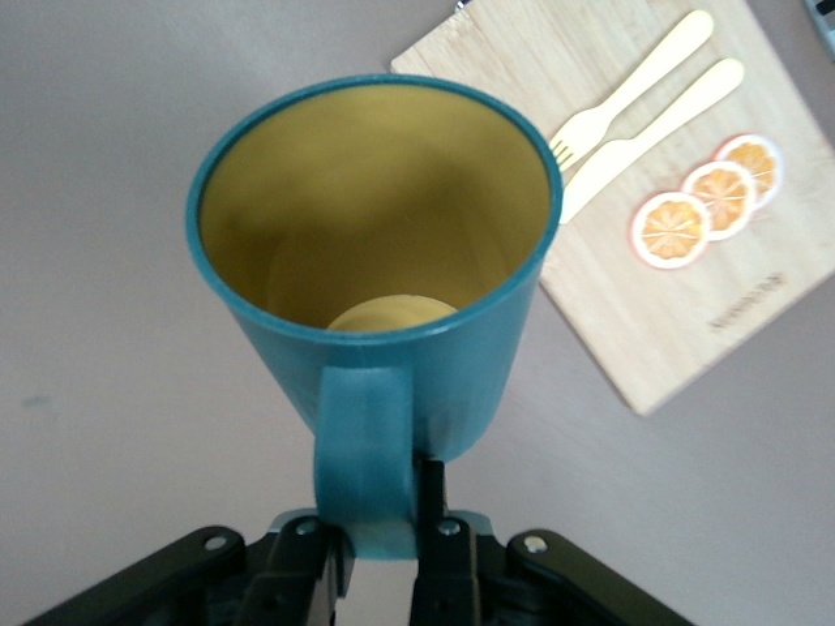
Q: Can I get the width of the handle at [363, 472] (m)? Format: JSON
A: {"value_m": 0.018}
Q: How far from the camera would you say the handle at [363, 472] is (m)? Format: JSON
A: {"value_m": 0.095}
